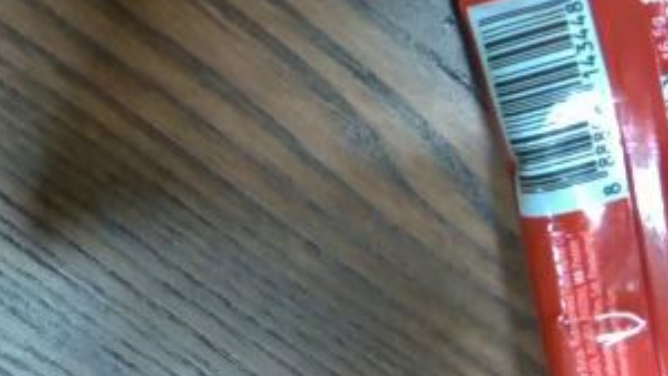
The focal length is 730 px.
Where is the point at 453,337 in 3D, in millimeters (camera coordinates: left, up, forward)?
(-20, -26, 131)

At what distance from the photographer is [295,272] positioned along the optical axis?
0.125 metres

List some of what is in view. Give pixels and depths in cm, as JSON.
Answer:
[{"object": "red stick", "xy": [615, 234], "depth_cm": 11.7}]

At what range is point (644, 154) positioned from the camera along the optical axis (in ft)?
0.379

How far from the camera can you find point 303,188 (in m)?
0.121

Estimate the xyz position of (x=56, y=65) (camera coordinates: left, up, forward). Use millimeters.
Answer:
(44, 20, 112)

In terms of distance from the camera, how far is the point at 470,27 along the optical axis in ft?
0.373

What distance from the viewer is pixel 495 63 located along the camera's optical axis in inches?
4.50

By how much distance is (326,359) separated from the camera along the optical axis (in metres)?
0.131

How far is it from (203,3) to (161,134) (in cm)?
2.2

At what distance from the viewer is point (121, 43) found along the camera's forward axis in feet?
0.366

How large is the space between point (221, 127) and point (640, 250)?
0.067 m

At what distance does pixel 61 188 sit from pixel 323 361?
56 mm

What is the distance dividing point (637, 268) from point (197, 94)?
0.073 m

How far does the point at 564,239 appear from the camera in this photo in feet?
0.386
